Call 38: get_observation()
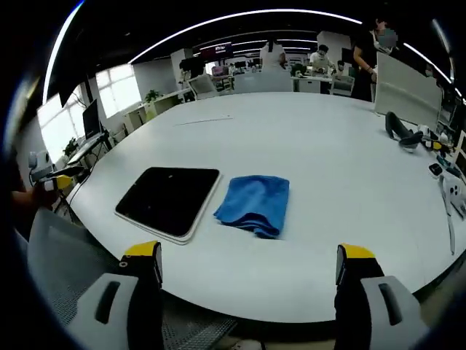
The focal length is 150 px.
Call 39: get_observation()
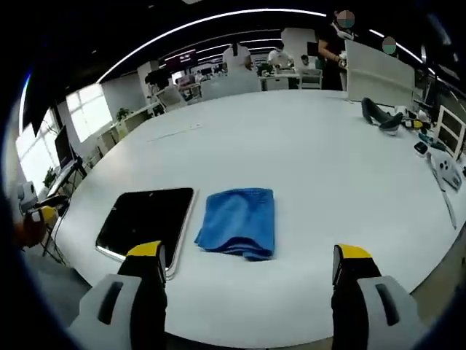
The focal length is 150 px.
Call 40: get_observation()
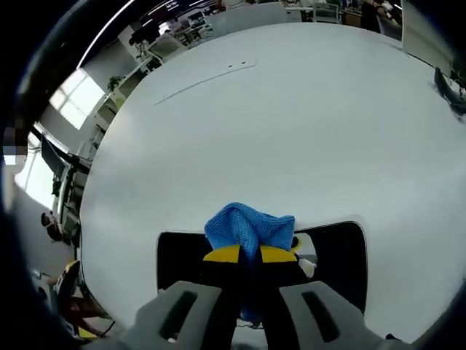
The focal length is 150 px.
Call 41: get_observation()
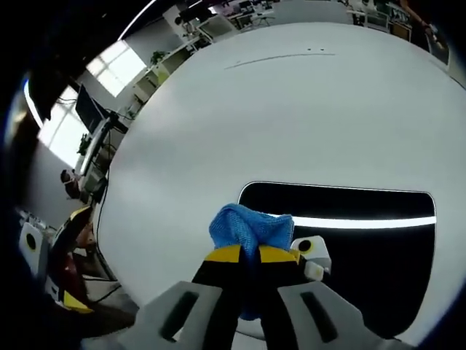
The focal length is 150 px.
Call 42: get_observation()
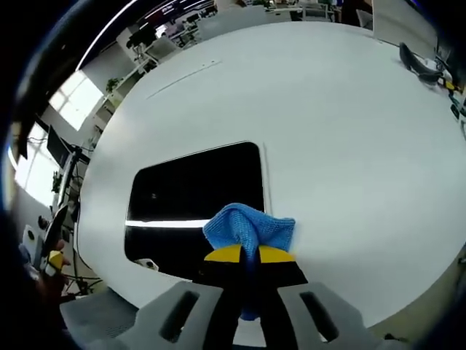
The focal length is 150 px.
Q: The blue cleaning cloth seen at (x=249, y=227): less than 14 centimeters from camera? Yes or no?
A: Yes.
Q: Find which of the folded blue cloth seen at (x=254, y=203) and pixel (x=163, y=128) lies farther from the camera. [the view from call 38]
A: Pixel (x=163, y=128).
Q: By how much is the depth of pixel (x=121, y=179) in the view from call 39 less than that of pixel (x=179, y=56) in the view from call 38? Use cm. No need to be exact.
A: 343 centimeters.
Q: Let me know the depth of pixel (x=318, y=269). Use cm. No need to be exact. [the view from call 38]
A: About 14 centimeters.
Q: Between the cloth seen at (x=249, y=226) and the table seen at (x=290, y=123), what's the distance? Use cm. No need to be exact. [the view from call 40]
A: About 14 centimeters.
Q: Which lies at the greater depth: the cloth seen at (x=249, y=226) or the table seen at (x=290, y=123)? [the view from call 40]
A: The table.
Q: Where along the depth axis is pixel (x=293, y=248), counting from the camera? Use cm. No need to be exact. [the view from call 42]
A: About 12 centimeters.
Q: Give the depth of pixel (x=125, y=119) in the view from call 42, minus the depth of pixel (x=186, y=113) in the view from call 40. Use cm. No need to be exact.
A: 18 centimeters.
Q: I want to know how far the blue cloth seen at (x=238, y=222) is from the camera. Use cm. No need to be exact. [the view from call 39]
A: About 18 centimeters.
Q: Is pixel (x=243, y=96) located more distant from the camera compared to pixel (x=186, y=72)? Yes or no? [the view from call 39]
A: No.
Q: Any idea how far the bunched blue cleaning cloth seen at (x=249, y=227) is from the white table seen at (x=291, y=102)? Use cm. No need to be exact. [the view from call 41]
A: About 19 centimeters.
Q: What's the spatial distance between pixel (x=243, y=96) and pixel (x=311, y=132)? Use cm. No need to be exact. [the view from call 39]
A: About 72 centimeters.
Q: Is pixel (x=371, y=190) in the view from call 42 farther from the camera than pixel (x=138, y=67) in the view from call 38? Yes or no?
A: No.
